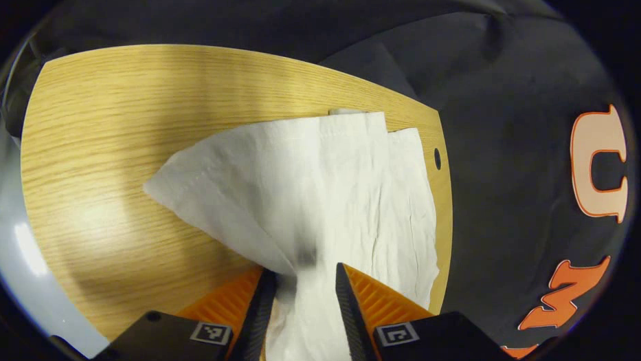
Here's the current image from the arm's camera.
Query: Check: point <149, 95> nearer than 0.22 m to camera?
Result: Yes
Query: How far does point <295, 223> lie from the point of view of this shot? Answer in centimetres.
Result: I'd estimate 16.0 cm.
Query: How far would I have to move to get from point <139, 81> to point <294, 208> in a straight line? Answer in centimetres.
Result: Straight line: 15.3 cm.
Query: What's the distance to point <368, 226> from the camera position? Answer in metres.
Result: Its depth is about 0.222 m.
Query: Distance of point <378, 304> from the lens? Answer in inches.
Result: It's 3.5 in away.
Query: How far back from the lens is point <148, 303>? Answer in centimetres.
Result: It's roughly 8.5 cm from the lens.
